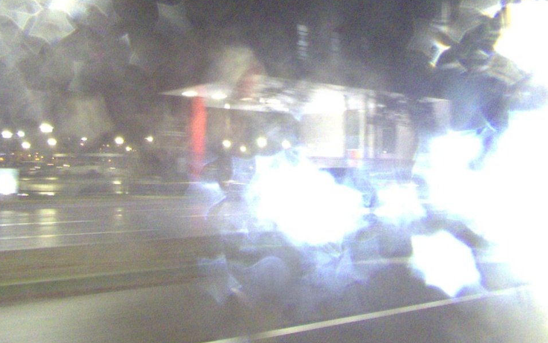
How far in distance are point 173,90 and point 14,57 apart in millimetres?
28466

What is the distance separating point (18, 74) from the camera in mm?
21595

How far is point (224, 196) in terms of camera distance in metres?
24.9

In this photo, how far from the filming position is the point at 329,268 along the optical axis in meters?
7.86

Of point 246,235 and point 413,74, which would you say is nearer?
point 246,235

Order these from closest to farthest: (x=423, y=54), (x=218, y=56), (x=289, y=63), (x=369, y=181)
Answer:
1. (x=369, y=181)
2. (x=289, y=63)
3. (x=423, y=54)
4. (x=218, y=56)

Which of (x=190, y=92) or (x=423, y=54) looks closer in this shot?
(x=423, y=54)

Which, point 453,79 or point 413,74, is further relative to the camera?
point 453,79

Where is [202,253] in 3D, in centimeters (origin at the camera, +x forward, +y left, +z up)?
(747, 95, -105)

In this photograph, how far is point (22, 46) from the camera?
21.5 meters

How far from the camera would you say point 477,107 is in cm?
4526

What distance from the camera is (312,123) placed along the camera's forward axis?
62.7m

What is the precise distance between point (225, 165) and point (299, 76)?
327 inches

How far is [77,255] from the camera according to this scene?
6675 millimetres

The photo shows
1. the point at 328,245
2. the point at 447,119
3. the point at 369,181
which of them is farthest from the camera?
the point at 447,119

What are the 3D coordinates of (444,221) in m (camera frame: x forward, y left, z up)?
(12.47, -3.44, -0.99)

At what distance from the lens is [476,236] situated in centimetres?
1126

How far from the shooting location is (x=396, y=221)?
470 inches

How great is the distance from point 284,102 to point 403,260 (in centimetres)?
2206

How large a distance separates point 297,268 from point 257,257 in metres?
0.56

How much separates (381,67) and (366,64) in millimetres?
7504

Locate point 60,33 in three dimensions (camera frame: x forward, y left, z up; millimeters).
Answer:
(22131, 8811, 5512)

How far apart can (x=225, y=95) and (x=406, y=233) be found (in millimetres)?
21031
